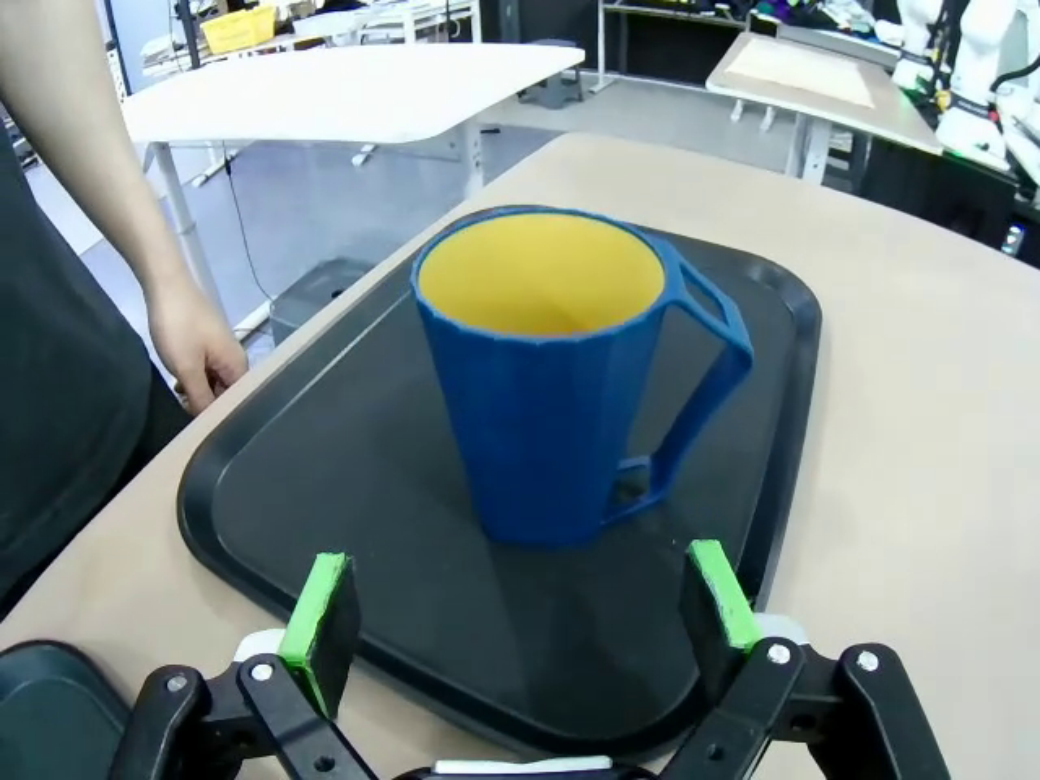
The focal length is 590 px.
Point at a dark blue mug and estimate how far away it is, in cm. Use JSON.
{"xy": [543, 301], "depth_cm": 21.6}
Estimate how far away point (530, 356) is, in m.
0.152
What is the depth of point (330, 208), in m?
2.454
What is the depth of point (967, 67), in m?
0.958
